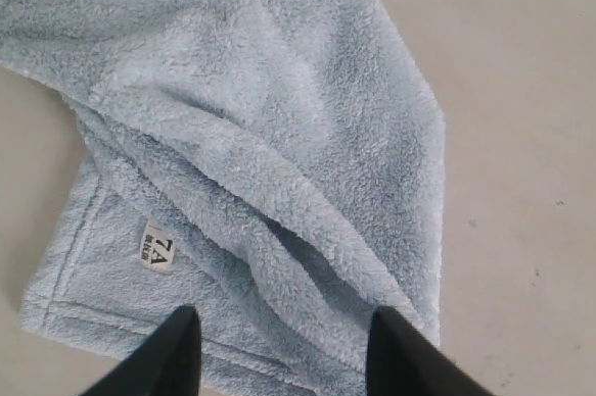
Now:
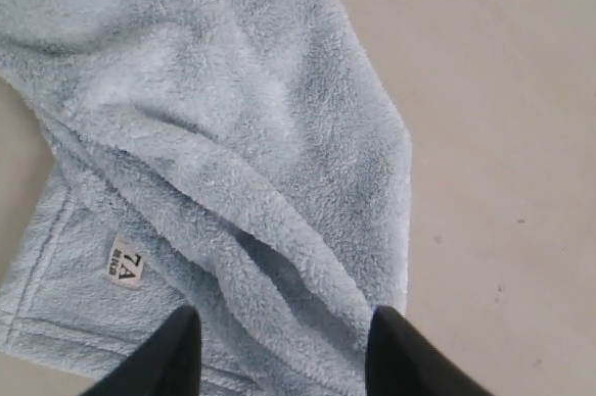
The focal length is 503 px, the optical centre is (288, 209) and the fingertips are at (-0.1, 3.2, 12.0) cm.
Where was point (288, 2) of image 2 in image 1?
out of view
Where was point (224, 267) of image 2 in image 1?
[255, 254]
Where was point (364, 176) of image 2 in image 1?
[396, 158]
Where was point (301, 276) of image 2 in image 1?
[329, 263]
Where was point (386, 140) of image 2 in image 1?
[419, 120]
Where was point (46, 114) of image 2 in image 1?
[77, 105]
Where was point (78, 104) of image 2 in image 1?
[105, 87]
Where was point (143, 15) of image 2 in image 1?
out of view
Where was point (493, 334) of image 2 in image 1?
[530, 319]
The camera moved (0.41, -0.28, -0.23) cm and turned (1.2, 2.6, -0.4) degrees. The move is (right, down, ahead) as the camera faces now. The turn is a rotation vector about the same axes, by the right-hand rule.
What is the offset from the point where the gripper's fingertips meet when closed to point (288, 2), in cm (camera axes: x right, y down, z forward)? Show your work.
Same point in image 1: out of view, so can't triangulate
Depth by eye ≈ 29.3 cm
Right of the camera = (x − centre x) × depth / focal length = (288 − 288) × 29.3 / 503 = 0.0 cm
Down from the camera = (y − centre y) × depth / focal length = (2 − 209) × 29.3 / 503 = -12.1 cm
From the fingertips = (right, down, depth) − fingertips = (0.0, -12.1, 29.3) − (-0.1, 3.2, 12.0) = (0.1, -15.3, 17.3) cm
Is that point where the fingertips would close? no
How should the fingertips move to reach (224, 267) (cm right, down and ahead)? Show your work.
Same point in image 1: (255, 254)
Lens distortion: small
Without the rotation = (255, 254) rotated by (-1.2, -2.6, 0.4) degrees = (232, 265)
Disparity in x = 232 − 224 = 8 px, too small to triangulate
Depth by eye ≈ 26.6 cm
Right of the camera = (x − centre x) × depth / focal length = (224 − 288) × 26.6 / 503 = -3.4 cm
Down from the camera = (y − centre y) × depth / focal length = (267 − 209) × 26.6 / 503 = 3.1 cm
From the fingertips = (right, down, depth) − fingertips = (-3.4, 3.1, 26.6) − (-0.1, 3.2, 12.0) = (-3.3, -0.1, 14.6) cm
Is that point where the fingertips would close? no
